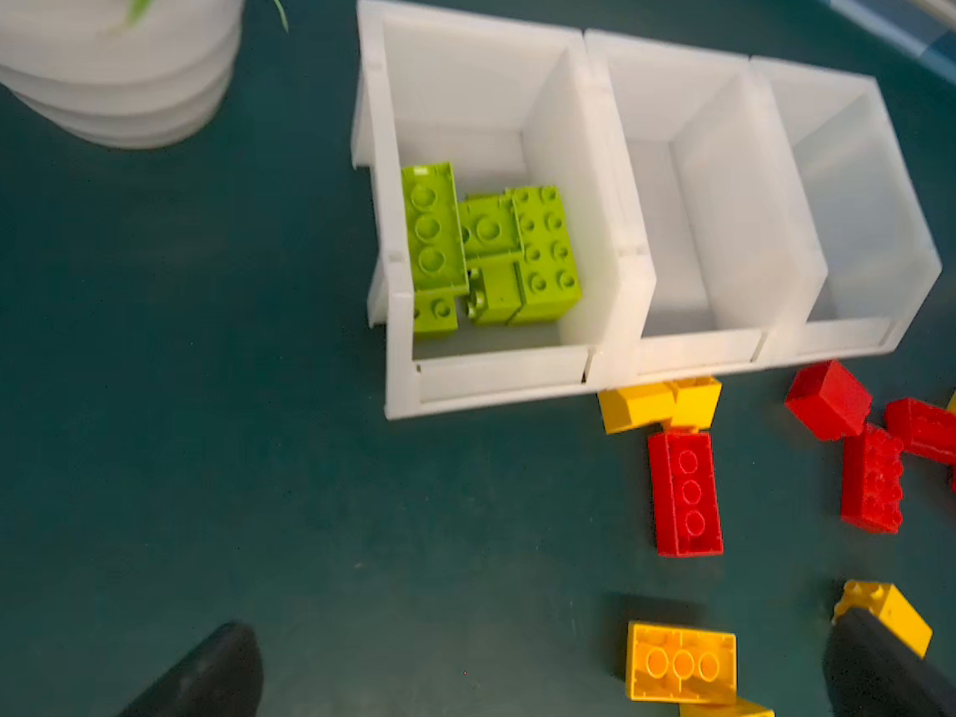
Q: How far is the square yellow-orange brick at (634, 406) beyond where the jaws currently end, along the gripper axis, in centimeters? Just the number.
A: 19.6
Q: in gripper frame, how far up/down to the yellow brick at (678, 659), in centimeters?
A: 19.2 down
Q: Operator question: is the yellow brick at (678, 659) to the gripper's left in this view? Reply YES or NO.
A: NO
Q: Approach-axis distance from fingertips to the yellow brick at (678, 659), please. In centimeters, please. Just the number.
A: 12.5
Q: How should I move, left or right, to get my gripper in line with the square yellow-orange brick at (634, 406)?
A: right
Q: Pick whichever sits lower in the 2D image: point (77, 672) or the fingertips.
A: point (77, 672)
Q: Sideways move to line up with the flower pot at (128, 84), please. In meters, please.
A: 0.157 to the left
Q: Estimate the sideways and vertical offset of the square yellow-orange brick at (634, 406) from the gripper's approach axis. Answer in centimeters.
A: 5.9 to the right / 9.4 down
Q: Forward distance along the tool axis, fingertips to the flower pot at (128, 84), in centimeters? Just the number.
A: 17.7
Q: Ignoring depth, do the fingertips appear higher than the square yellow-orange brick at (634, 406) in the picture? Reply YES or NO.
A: NO
